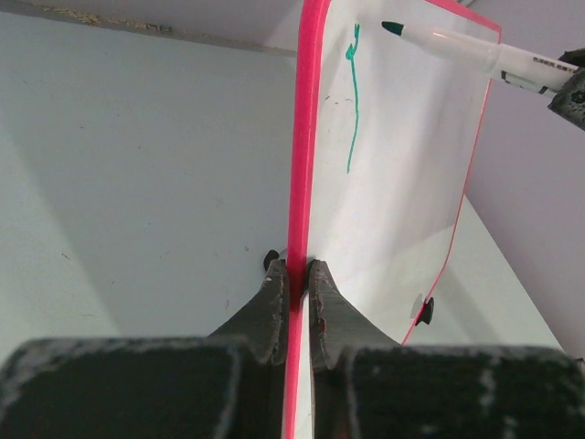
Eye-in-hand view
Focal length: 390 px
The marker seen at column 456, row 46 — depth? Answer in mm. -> around 125 millimetres
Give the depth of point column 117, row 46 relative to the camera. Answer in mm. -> around 384 millimetres
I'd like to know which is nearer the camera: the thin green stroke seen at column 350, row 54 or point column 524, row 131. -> the thin green stroke seen at column 350, row 54
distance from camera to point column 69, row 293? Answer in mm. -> around 253 millimetres
